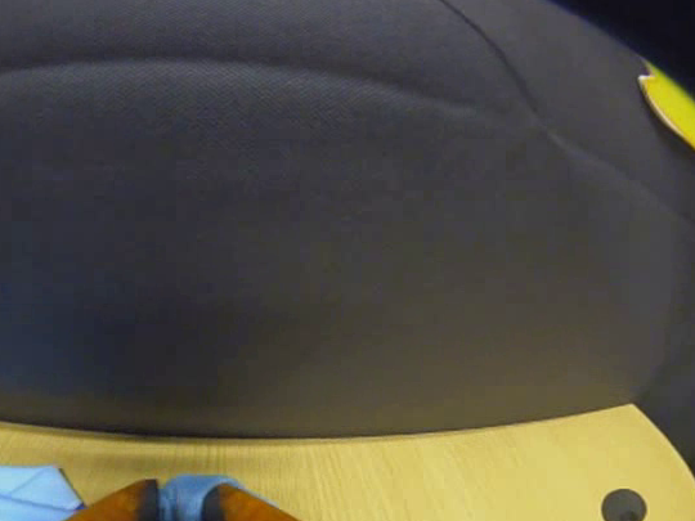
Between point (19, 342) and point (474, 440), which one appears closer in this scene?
point (19, 342)

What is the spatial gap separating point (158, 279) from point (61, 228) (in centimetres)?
5.3

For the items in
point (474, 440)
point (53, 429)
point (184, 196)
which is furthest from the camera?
point (474, 440)

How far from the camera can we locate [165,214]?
0.146 m

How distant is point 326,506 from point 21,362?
0.732 ft

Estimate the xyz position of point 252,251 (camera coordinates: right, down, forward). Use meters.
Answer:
(-0.041, -0.004, 0.168)

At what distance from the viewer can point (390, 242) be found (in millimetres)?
185

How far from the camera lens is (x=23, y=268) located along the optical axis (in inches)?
5.26

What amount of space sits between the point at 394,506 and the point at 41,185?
0.287 m

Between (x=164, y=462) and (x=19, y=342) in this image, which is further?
(x=164, y=462)

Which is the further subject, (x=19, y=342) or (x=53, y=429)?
(x=53, y=429)

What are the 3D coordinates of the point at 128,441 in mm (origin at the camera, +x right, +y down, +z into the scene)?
(-149, 146, 216)

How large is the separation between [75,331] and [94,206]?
0.280ft

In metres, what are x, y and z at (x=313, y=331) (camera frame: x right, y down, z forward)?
(-0.018, 0.043, 0.205)

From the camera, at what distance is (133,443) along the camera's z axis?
0.216m

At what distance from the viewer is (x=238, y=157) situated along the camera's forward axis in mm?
143

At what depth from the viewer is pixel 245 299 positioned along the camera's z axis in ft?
0.596

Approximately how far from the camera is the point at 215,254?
0.536ft

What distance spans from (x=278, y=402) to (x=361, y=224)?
145mm

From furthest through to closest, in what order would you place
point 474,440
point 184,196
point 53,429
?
point 474,440 > point 53,429 > point 184,196

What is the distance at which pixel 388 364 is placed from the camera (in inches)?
9.36

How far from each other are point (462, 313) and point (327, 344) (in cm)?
8.8

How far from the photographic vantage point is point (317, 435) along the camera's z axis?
0.269 m
